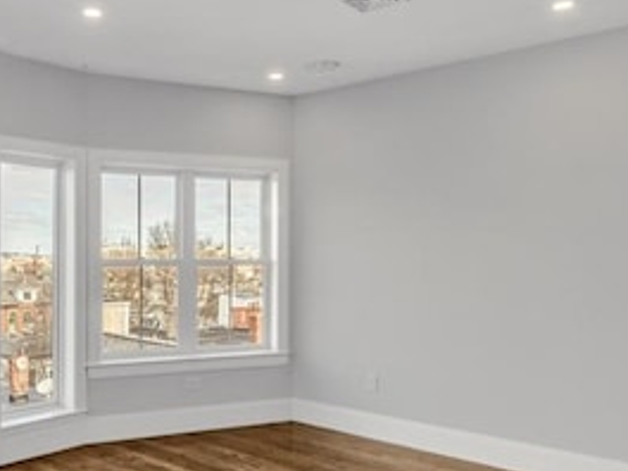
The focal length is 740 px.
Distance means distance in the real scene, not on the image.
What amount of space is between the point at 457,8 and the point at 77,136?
8.81 feet

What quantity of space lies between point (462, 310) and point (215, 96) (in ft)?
8.21

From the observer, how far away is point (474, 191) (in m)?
5.32

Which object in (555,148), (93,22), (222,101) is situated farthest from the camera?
(222,101)

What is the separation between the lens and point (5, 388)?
4.77m

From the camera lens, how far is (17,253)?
4.86 m

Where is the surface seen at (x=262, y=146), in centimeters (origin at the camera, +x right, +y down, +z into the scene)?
(-45, -73, 612)

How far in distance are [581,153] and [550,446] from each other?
1850mm

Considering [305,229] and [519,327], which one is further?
[305,229]

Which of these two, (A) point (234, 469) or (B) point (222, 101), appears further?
(B) point (222, 101)

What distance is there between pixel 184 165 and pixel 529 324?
2.73 m

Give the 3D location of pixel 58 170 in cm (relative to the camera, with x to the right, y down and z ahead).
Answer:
(-186, -48, 513)

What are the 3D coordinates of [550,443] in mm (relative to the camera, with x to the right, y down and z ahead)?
(1466, 1329, 4920)

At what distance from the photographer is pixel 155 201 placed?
5.69 metres

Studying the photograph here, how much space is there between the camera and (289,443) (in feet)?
17.8

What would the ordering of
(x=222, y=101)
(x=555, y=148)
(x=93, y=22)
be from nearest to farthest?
(x=93, y=22) < (x=555, y=148) < (x=222, y=101)

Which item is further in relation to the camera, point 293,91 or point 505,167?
point 293,91

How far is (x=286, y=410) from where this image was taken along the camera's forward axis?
6.18m

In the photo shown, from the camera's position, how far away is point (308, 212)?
618 cm

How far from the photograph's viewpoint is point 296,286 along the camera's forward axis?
6.25 metres

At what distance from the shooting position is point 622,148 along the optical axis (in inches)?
186

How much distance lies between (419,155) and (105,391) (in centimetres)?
290

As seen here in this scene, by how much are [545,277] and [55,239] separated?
11.0 ft
